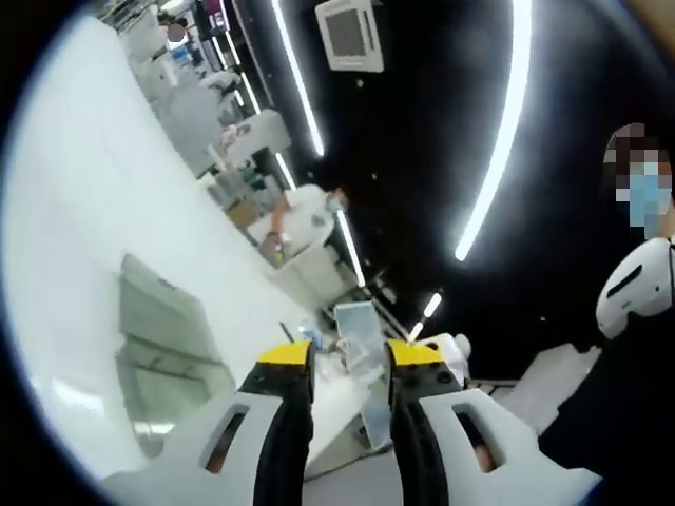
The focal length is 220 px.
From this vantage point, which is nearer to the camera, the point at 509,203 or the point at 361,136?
the point at 509,203

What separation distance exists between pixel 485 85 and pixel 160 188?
2.303 meters

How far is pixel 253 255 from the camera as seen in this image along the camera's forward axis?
1.237 meters

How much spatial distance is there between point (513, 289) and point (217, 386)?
10.939ft

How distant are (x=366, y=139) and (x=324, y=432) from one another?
341.7 cm

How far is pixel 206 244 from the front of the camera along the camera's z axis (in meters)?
0.594

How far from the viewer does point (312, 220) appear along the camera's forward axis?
1797 mm

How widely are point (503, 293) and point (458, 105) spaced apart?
100.49 inches

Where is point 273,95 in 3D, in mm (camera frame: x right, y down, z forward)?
(-1694, -3482, 4159)

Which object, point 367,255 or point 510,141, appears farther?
point 367,255

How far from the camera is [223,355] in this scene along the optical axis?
1.041 ft

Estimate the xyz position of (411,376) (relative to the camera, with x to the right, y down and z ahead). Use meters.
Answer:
(0.022, 0.045, 0.065)

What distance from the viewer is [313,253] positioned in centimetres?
132.2

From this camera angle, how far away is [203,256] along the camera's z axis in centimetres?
51.6

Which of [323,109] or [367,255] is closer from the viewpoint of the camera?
[323,109]

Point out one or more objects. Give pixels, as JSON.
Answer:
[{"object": "divider", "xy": [359, 353]}]

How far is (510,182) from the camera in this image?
1.763 meters

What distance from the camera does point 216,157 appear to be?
249.0cm
